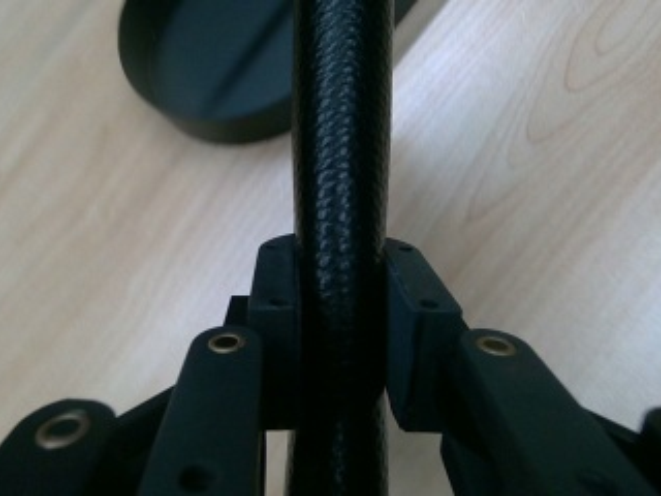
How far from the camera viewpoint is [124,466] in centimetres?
5.9

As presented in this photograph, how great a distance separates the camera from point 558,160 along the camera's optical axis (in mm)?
212

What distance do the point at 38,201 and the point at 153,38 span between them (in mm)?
133

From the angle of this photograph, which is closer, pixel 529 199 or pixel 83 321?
pixel 529 199

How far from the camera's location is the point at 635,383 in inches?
7.27

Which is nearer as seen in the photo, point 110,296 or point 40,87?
point 110,296

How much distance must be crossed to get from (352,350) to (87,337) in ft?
0.709

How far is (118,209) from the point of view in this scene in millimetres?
264

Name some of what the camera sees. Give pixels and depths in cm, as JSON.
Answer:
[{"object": "case", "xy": [341, 125], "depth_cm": 9.2}]

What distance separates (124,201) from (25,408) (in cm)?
13.4

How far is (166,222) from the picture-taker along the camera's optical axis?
9.99 inches

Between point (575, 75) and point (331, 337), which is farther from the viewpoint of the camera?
point (575, 75)

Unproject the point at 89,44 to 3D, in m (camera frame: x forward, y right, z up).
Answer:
(0.306, -0.173, 0.146)

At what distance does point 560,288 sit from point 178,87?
0.791 feet

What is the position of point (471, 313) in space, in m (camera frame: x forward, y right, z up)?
(0.205, 0.062, -0.029)

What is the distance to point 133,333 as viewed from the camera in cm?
24.1

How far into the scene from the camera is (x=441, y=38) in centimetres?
24.1

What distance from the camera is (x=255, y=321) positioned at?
0.078 metres
